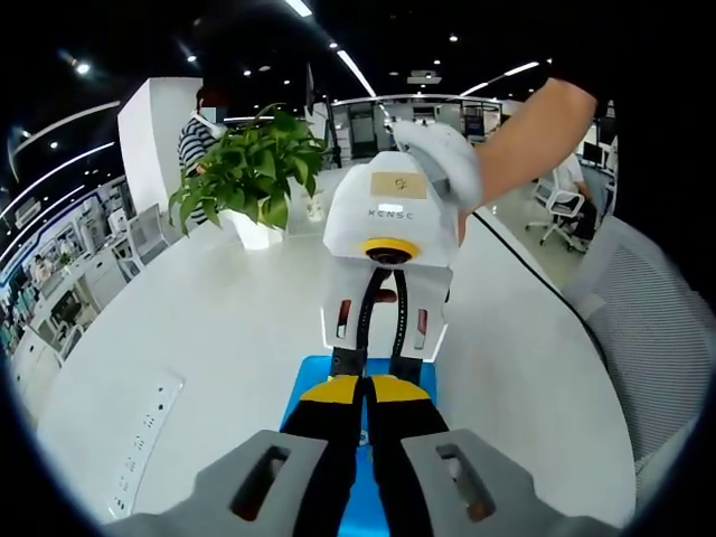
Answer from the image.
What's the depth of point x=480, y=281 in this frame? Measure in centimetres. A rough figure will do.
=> 35 cm.
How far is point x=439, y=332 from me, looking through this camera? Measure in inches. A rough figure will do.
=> 6 in.
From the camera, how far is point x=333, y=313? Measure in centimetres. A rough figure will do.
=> 16 cm.
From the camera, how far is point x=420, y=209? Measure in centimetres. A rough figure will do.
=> 10 cm.
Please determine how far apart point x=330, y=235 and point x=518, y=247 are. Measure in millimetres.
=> 467 mm.
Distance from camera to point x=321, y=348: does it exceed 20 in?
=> Nope.
